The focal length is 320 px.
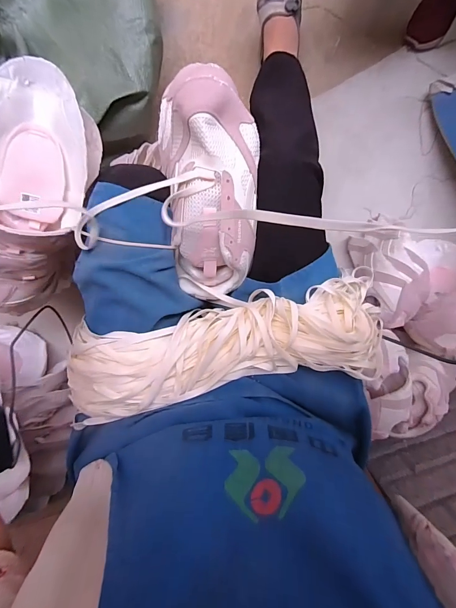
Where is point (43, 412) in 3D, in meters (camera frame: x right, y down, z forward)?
(-0.385, 0.228, 0.674)

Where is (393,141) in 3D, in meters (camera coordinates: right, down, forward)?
(0.391, -0.382, 0.760)

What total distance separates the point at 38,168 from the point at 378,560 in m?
0.559

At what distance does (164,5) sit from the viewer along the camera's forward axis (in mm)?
687

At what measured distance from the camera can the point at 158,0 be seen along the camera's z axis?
684 mm

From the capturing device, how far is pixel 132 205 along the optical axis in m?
0.365

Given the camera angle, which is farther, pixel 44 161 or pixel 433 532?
pixel 44 161

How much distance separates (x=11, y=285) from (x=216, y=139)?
0.374 metres

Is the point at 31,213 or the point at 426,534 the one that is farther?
the point at 31,213

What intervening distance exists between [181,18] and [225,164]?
57.0 centimetres

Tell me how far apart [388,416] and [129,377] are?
1.452 ft

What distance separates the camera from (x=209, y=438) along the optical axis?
0.992ft

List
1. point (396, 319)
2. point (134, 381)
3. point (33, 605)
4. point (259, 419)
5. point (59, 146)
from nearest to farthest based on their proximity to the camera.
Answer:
point (33, 605), point (259, 419), point (134, 381), point (59, 146), point (396, 319)

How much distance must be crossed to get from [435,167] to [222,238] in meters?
0.679

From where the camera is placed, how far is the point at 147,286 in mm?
377

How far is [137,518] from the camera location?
23.9 centimetres

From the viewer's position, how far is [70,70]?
1.755 ft

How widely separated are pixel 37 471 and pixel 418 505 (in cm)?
69.7

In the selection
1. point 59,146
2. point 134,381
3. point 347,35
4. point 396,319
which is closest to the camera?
point 134,381

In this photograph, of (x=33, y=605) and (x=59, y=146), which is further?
(x=59, y=146)

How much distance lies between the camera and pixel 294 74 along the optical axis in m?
0.584

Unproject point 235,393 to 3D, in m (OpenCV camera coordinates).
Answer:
(0.008, 0.100, 0.361)

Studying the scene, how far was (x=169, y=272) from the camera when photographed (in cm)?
40.1
